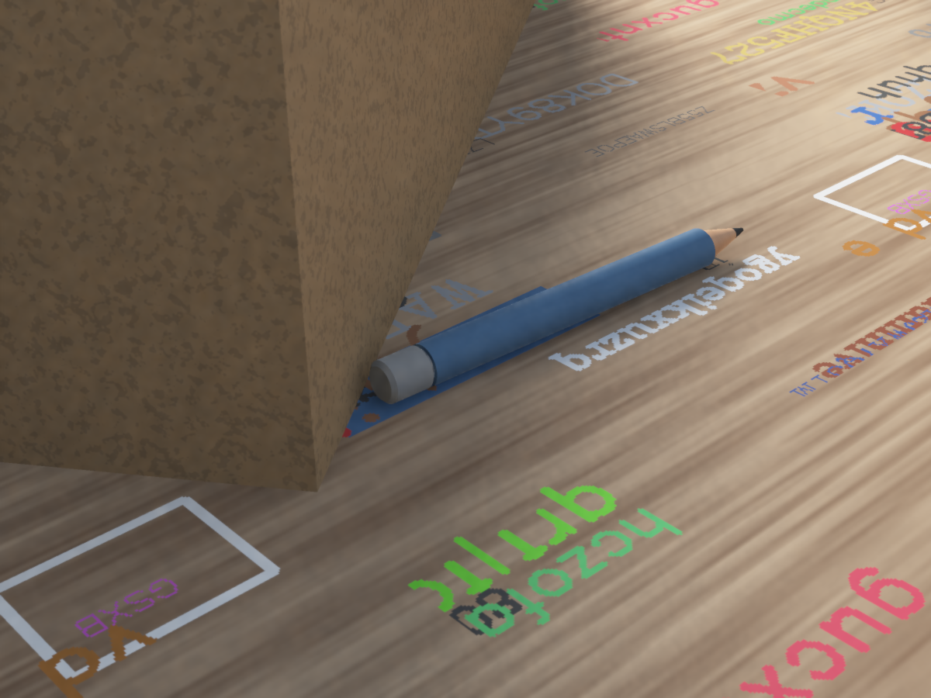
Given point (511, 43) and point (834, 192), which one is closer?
point (834, 192)

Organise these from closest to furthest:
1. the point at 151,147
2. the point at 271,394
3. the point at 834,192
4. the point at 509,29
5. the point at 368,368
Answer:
the point at 151,147 < the point at 271,394 < the point at 368,368 < the point at 834,192 < the point at 509,29

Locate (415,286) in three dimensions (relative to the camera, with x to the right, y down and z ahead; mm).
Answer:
(-12, -15, 357)

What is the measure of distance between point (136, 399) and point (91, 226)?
0.037 metres

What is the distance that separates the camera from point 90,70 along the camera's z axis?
245 millimetres

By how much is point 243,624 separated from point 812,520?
108 millimetres

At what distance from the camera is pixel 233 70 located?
241 millimetres

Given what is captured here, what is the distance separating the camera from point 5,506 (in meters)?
0.280

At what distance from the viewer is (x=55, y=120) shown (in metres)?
0.251

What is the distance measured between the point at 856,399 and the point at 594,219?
104 mm

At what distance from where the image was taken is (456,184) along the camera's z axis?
1.346 ft

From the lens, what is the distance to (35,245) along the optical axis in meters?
0.265

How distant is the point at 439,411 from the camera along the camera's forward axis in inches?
12.11

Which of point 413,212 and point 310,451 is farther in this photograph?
point 413,212

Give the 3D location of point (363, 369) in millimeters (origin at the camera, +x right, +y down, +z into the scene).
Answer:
(-22, 4, 315)

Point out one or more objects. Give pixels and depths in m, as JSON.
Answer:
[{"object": "pen", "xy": [543, 314], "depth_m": 0.327}]

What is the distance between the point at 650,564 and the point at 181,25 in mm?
125

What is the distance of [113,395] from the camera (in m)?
0.280
